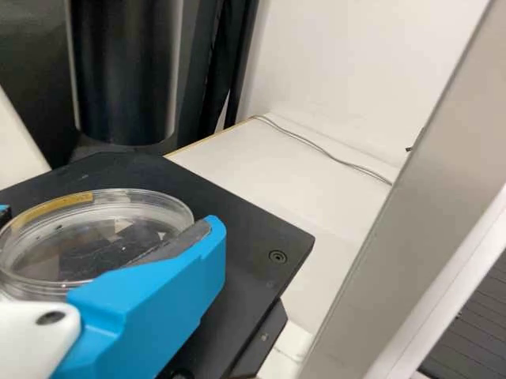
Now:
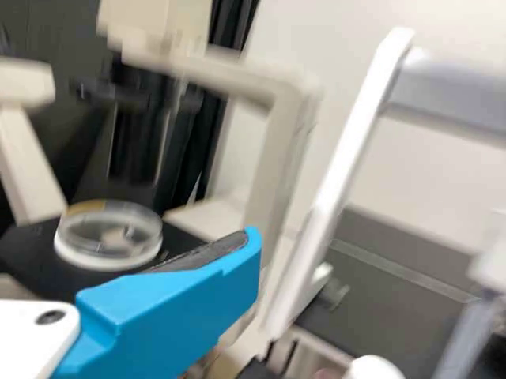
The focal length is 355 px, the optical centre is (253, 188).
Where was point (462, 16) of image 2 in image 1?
out of view
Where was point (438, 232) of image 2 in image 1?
out of view
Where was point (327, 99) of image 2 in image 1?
out of view
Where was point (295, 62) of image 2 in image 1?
out of view
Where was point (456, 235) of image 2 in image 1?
out of view
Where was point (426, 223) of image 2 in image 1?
out of view
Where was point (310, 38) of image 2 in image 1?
out of view
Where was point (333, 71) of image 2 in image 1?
out of view
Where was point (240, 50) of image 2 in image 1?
out of view
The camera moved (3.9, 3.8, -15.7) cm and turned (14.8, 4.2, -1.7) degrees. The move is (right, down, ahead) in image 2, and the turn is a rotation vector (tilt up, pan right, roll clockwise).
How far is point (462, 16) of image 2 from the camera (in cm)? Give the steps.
Same point in image 1: out of view, so can't triangulate
Depth by eye ≈ 77.7 cm
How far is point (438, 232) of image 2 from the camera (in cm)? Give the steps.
Same point in image 1: out of view, so can't triangulate
Depth by eye ≈ 84.0 cm
